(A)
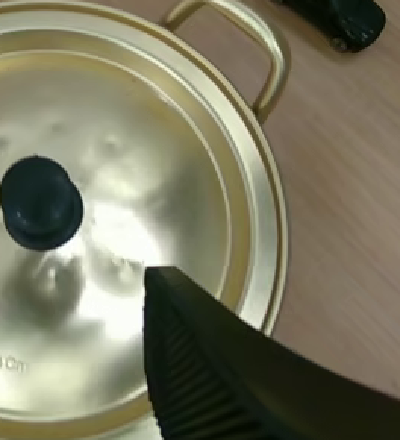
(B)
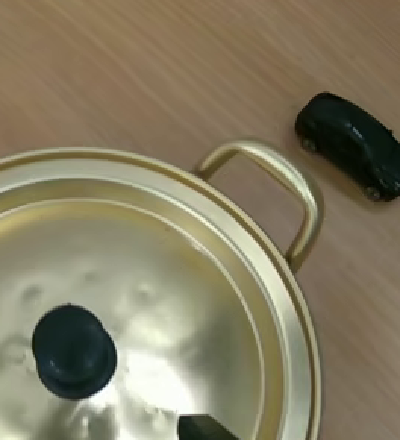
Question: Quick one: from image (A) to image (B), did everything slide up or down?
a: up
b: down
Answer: b

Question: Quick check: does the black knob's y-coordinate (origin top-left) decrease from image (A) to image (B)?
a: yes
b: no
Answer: b

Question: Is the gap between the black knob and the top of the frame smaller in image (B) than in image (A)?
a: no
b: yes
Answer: a

